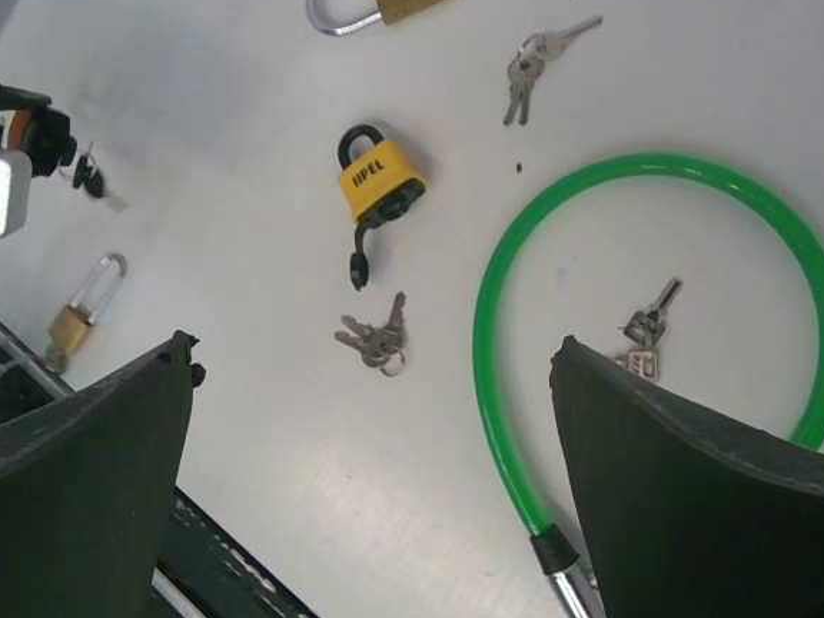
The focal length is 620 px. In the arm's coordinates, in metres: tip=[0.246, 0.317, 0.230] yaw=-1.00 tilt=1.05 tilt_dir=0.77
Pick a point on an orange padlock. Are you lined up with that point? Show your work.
Orange padlock: at (25, 129)
Where the gripper would land if it went straight down: (506, 351)
Offset right in the image ≈ -0.309 m
Offset up in the image ≈ 0.151 m
Image right, in the arm's axes = (cos(yaw), sin(yaw)) = (cos(-1.00), sin(-1.00)) = (0.540, -0.841)
Image up, in the arm's axes = (-sin(yaw), cos(yaw)) = (0.841, 0.540)
Move = offset right × image right + offset up × image up = -0.309 × (0.540, -0.841) + 0.151 × (0.841, 0.540) = (-0.040, 0.341) m
New position = tip + move = (0.246, 0.317) + (-0.040, 0.341) = (0.206, 0.658) m
Length of the move = √((-0.040)² + 0.341²) = 0.343 m
Lined up (within 0.02 m)? 0.343 ≥ 0.02, so no
